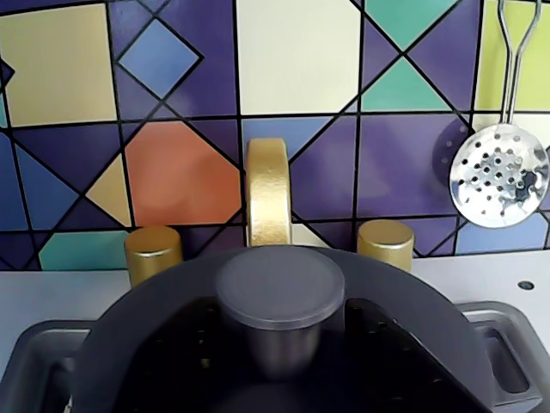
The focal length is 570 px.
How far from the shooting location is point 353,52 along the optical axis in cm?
25.6

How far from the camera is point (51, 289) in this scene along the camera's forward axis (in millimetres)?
284

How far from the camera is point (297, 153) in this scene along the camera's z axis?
277 millimetres

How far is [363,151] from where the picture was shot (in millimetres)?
279

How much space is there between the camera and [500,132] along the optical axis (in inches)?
10.54

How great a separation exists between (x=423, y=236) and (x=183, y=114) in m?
0.141

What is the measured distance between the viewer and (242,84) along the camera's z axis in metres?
0.259

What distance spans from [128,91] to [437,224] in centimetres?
17.2

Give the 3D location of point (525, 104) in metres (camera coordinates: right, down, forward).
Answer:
(0.115, -0.049, 0.274)

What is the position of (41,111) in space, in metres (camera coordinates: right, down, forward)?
(-0.120, -0.044, 0.259)

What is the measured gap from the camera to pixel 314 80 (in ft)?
0.855

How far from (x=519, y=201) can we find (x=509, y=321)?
0.202 feet

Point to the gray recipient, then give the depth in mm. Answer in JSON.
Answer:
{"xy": [506, 360], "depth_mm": 235}

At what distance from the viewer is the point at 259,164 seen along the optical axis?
218 millimetres

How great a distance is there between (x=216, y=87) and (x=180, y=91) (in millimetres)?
17
